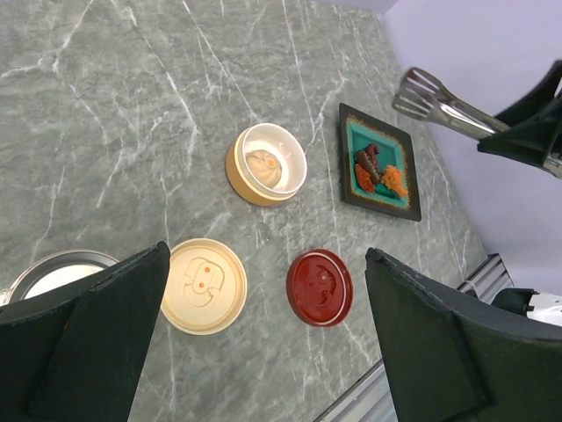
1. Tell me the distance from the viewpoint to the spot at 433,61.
Close to 872 mm.
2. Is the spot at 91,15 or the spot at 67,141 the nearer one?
The spot at 67,141 is closer to the camera.
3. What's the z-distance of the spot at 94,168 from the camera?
Estimated at 408 mm.
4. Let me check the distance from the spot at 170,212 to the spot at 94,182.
Estimated: 95 mm.
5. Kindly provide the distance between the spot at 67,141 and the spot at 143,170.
Estimated: 90 mm.
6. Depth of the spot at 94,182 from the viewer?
Maybe 403 mm.
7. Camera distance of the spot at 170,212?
Depth: 443 mm.
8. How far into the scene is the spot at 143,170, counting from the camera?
Depth: 439 mm.
